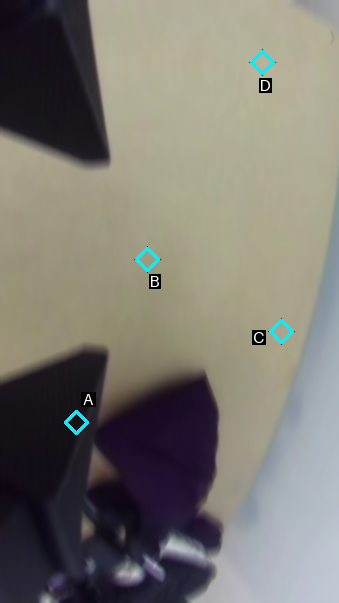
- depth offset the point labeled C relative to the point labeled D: 16.2 cm
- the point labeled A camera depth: 7.1 cm
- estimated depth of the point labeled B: 34.1 cm
